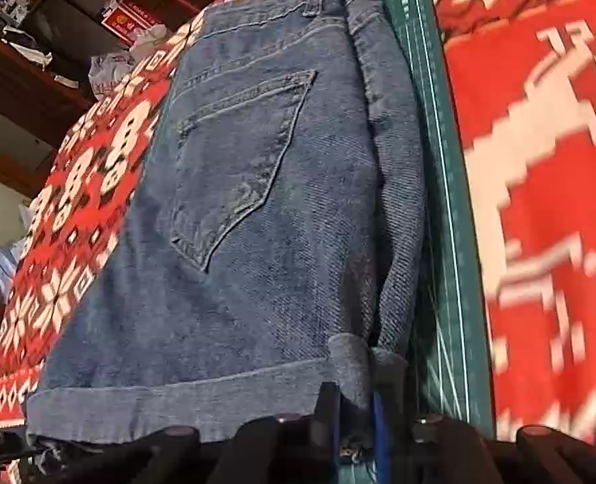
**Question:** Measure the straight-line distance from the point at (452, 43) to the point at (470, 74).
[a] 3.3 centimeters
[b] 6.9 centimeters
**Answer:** a

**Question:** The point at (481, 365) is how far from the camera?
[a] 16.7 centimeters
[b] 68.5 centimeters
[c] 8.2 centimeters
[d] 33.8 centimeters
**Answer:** a

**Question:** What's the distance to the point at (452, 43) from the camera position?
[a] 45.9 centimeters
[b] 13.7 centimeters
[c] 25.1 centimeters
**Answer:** c

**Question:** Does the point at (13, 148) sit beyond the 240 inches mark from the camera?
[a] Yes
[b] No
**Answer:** b

